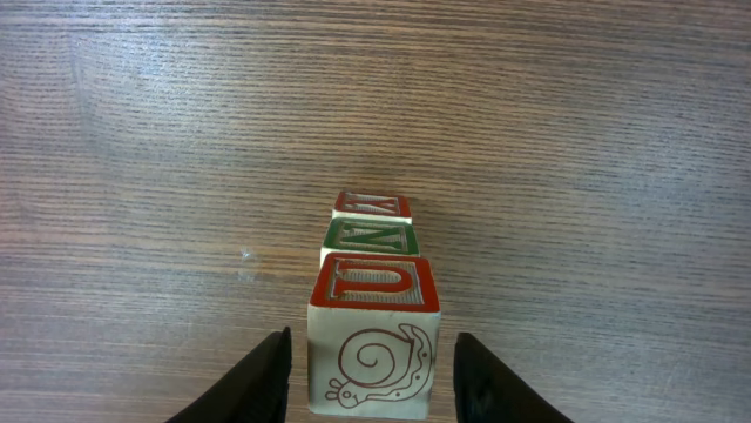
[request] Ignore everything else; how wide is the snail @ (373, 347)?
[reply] The snail @ (373, 347) is approximately 2.1 centimeters in width.
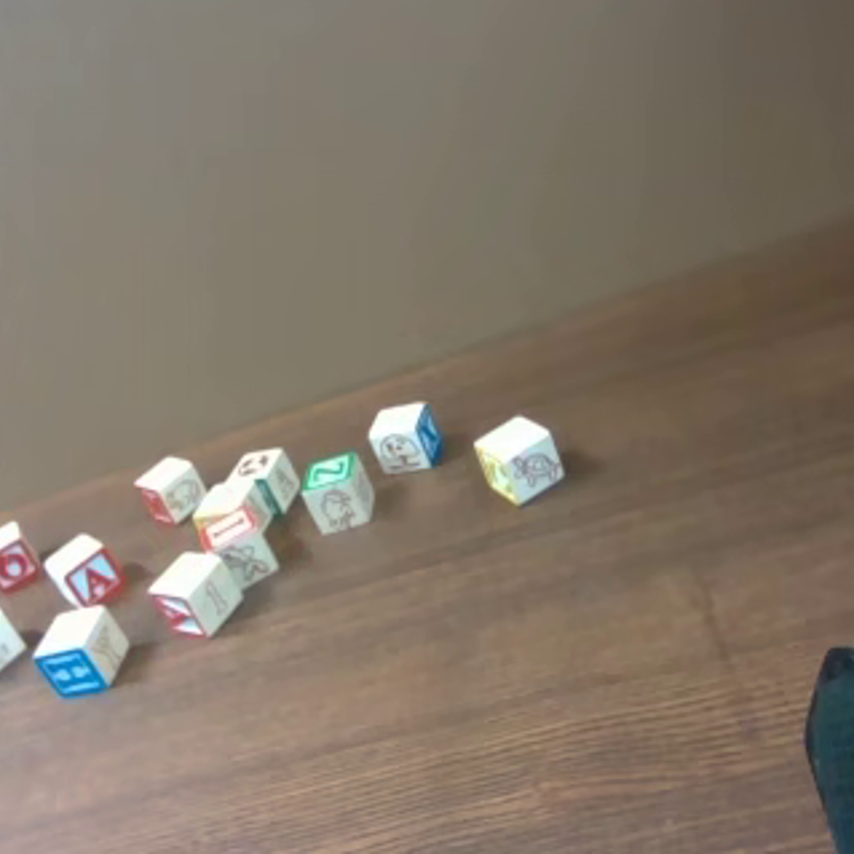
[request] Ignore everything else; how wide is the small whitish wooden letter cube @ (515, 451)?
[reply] The small whitish wooden letter cube @ (515, 451) is approximately 3.9 centimeters in width.
